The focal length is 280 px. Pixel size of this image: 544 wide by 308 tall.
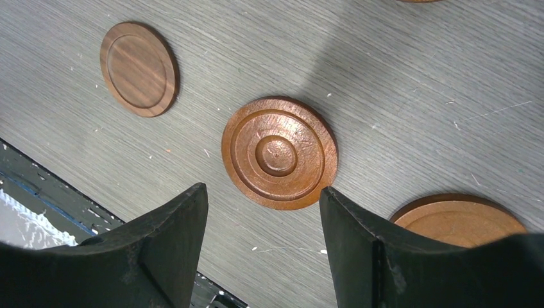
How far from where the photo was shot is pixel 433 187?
0.740 ft

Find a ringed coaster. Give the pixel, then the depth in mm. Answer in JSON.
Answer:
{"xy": [279, 153], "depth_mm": 253}

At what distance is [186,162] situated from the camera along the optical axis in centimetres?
30.3

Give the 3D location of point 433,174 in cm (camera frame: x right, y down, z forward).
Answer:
(13.2, 1.3, 22.1)

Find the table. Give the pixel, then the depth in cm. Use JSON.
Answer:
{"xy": [398, 96], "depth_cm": 20.7}

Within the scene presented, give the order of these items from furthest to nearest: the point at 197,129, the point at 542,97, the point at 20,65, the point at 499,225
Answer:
the point at 20,65 → the point at 197,129 → the point at 499,225 → the point at 542,97

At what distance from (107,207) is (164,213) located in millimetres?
343

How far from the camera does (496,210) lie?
20.7 centimetres

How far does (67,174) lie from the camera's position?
385 mm

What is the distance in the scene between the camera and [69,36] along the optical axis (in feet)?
0.936

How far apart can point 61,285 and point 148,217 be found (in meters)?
0.047

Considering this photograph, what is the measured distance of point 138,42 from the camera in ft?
0.836

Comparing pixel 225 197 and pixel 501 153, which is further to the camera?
pixel 225 197

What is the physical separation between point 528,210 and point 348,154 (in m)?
0.139

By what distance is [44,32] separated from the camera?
0.964 ft

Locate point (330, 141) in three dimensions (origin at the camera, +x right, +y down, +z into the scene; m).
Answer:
(0.051, -0.013, 0.228)

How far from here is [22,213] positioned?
461 millimetres

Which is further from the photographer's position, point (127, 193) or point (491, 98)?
point (127, 193)

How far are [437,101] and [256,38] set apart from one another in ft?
0.478
